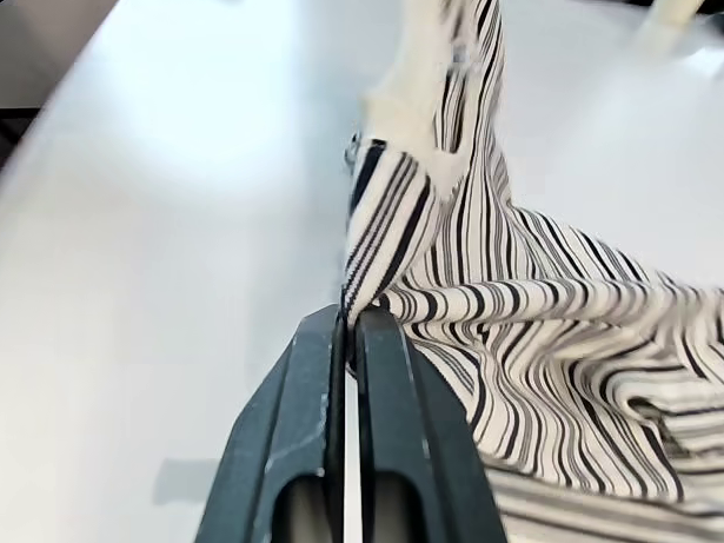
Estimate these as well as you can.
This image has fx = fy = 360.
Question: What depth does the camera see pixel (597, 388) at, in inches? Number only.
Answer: 7.6

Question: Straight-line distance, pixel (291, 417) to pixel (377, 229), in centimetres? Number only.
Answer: 5.5

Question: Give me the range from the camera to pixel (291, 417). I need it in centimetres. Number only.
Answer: 6.1

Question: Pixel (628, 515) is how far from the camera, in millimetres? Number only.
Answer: 163

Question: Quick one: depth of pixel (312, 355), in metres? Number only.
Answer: 0.072

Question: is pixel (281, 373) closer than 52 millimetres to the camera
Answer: No.

